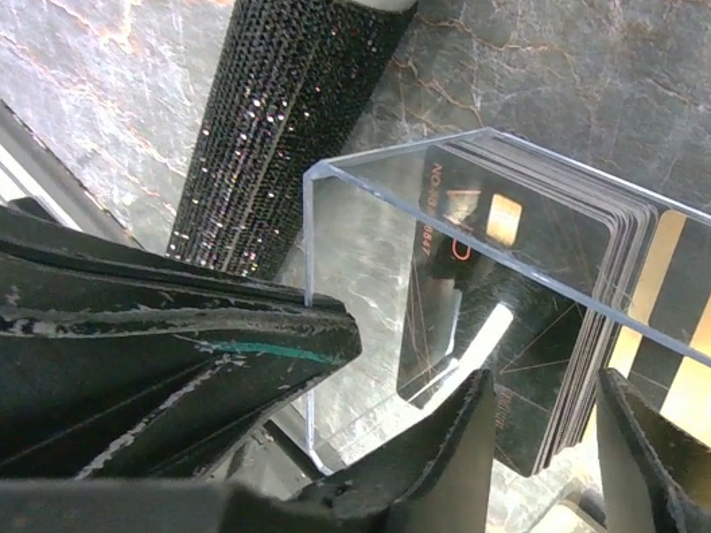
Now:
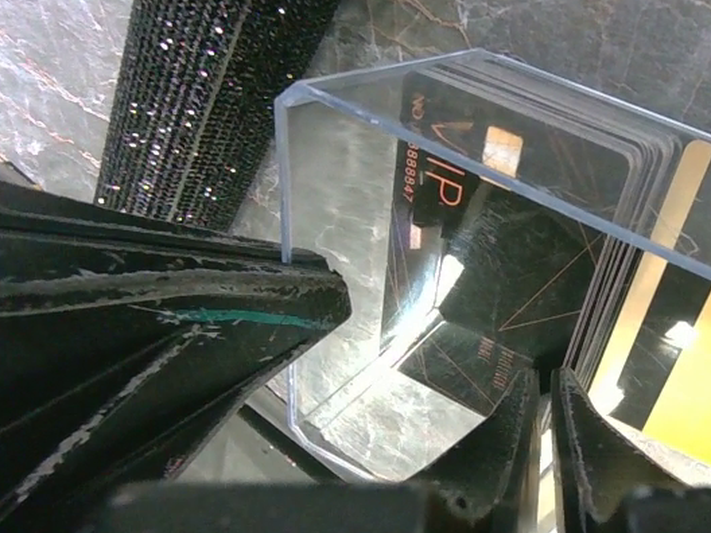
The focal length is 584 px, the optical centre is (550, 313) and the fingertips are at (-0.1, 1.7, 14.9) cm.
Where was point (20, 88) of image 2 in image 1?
[122, 150]
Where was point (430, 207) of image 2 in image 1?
[445, 261]
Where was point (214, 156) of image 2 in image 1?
[265, 213]
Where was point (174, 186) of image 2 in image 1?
[231, 236]
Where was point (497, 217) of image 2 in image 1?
[500, 273]
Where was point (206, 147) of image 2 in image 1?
[259, 205]
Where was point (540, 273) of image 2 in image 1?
[536, 325]
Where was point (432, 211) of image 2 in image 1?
[447, 265]
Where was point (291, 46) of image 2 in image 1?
[330, 125]
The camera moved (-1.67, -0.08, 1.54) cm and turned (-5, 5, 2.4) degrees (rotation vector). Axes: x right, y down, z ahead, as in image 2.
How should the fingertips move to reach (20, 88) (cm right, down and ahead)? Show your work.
Match in image 1: (122, 150)
Lens distortion: small
Without the rotation = (122, 150) rotated by (5, -5, -2.4) degrees = (15, 100)
Parallax in y = 100 - 88 = 12 px
Pixels from centre = 100 - 313 = -213 px
Depth = (focal length * move down - pixels from centre * move ahead) / parallax = (584 * (-0.08) - (-213) * 1.54) / 12 = (-46.72 - (-328.02)) / 12 = 281.3 / 12 = 23.4 cm
Right of the camera ~ -21.5 cm
Down from the camera ~ -9.1 cm
From the fingertips = (right, down, depth) - fingertips = (-21.5, -9.1, 23.4) - (-0.1, 1.7, 14.9) = (-21.4, -10.8, 8.5) cm
Would closing now pinch that exact spot? no
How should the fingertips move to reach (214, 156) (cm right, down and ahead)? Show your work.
Match in image 1: (265, 213)
Lens distortion: small
Without the rotation = (265, 213) rotated by (5, -5, -2.4) degrees = (187, 167)
Parallax in x = 187 - 214 = -27 px
Pixels from centre = 187 - 550 = -363 px
Depth = (focal length * move right - pixels from centre * move ahead) / parallax = (584 * (-1.67) - (-363) * 1.54) / (-27) = (-975.28 - (-559.02)) / (-27) = -416.26 / (-27) = 15.4 cm
Right of the camera ~ -9.0 cm
Down from the camera ~ -4.2 cm
From the fingertips = (right, down, depth) - fingertips = (-9.0, -4.2, 15.4) - (-0.1, 1.7, 14.9) = (-8.9, -5.9, 0.5) cm
Would closing now pinch that exact spot? no
